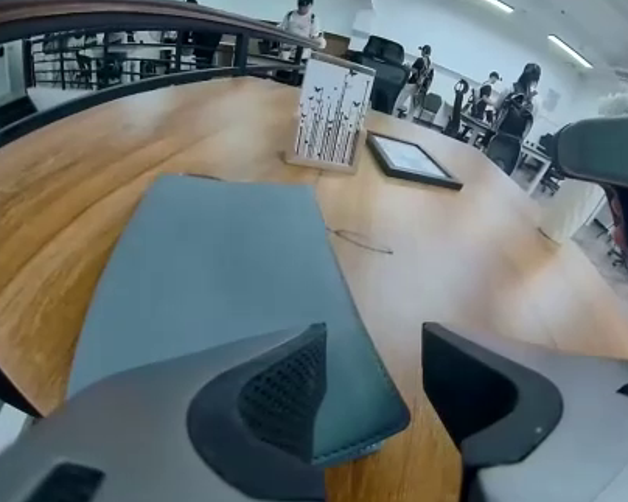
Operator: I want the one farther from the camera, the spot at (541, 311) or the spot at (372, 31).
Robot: The spot at (372, 31), I'd say.
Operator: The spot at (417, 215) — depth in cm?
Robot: 27 cm or so.
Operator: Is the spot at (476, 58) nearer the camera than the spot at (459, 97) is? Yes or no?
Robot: No.
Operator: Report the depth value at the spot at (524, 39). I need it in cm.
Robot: Roughly 231 cm.
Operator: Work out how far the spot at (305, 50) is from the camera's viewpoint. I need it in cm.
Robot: Its depth is about 179 cm.
